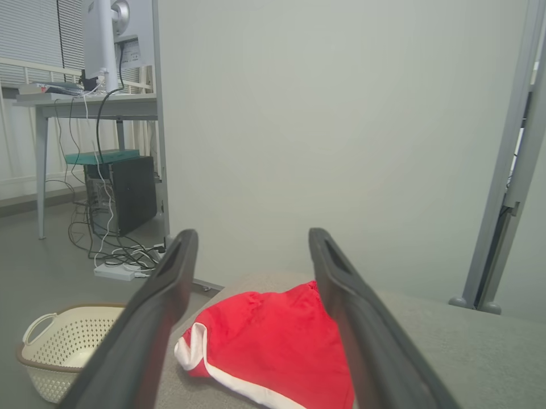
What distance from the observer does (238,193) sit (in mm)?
893

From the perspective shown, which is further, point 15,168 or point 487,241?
point 15,168

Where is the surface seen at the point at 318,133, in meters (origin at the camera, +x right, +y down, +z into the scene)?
(0.120, -0.187, 0.752)

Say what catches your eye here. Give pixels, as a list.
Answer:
- desk [131,108]

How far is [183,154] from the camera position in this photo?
91.8cm

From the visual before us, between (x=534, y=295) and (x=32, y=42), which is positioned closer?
(x=534, y=295)

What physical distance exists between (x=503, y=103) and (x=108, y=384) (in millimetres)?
794

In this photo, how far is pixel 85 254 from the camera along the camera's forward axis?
1.30m

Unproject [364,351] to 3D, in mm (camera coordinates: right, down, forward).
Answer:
(21, 33, 66)

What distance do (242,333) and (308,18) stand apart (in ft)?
2.35

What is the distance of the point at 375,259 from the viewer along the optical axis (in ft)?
2.56

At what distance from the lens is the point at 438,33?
608mm

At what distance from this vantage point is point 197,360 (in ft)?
0.94

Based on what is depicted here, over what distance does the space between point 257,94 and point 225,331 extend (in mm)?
641

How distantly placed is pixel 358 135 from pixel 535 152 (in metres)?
0.37

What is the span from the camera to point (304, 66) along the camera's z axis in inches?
28.20

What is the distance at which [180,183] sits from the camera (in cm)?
96.1

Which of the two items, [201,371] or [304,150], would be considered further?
[304,150]
